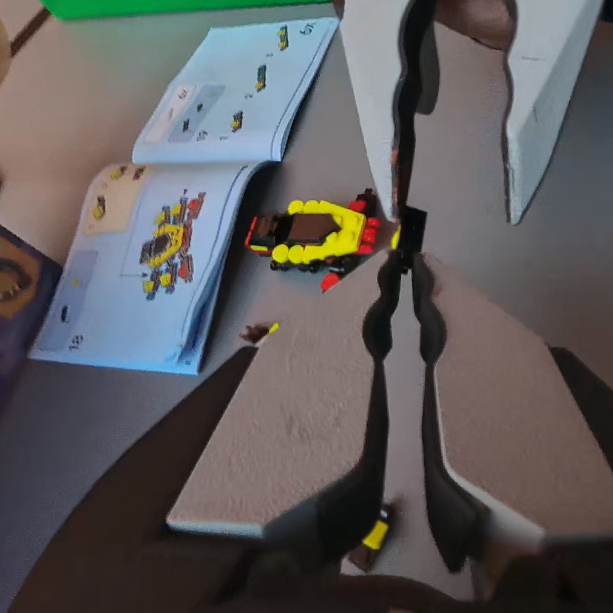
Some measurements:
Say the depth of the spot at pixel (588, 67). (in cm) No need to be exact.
24 cm from the camera.
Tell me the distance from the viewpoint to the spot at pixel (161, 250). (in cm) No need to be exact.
It's about 26 cm away.
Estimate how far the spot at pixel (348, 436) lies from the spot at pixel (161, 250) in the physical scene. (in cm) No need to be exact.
Close to 21 cm.
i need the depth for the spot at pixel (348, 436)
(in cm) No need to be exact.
That's 8 cm.
